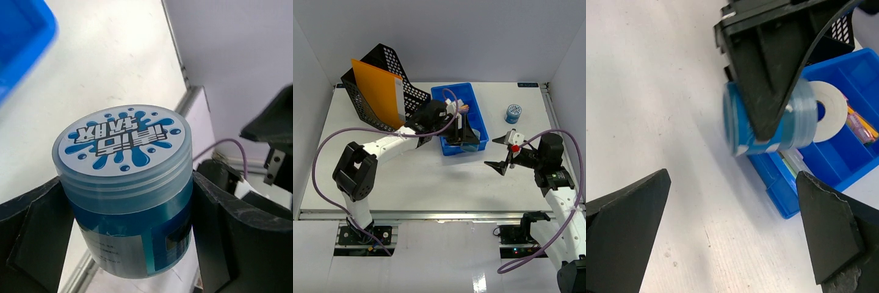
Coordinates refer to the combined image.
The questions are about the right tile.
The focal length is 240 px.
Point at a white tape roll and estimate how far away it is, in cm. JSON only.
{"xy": [831, 110], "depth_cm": 40.7}
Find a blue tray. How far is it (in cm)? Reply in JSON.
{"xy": [871, 120], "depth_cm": 45.2}
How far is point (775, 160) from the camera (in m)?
0.32
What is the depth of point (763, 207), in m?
0.37
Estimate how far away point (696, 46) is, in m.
0.48
